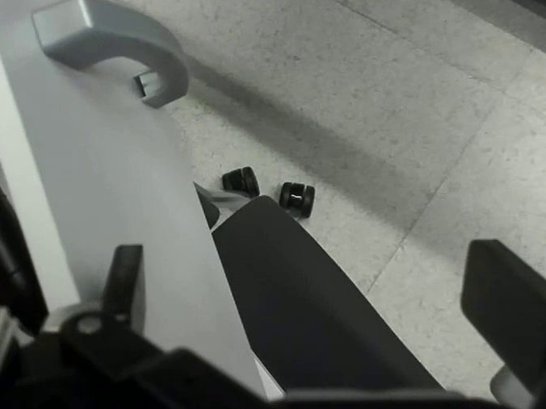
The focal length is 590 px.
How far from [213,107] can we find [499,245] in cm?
83.9

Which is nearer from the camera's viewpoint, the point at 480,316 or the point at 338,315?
the point at 480,316

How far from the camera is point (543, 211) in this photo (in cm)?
92.1

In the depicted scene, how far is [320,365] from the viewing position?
459 millimetres

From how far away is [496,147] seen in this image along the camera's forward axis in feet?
3.040

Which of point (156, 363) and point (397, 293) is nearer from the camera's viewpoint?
point (156, 363)

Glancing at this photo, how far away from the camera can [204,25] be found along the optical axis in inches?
37.95

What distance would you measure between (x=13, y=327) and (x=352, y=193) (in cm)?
85.5

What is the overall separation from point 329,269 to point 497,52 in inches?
23.59

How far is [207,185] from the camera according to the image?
96.5 centimetres

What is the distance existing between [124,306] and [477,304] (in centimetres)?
9.3

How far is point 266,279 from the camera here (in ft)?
1.569

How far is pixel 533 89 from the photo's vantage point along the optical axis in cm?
92.2

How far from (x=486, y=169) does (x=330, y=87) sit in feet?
0.858

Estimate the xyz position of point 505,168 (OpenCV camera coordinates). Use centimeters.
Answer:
(33.9, -5.4, 92.6)

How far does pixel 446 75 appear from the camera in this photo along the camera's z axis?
93.2 cm

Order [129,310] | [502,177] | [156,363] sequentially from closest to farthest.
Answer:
[156,363] → [129,310] → [502,177]

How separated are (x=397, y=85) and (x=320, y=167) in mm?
170

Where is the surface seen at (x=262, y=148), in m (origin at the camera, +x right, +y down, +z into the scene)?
(-0.018, -0.091, 0.956)

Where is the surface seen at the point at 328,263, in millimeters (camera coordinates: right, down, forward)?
(43, 47, 482)

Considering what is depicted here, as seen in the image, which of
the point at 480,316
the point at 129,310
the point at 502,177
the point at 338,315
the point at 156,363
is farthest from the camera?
the point at 502,177

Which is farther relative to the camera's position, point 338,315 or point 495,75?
point 495,75

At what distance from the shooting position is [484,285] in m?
0.159
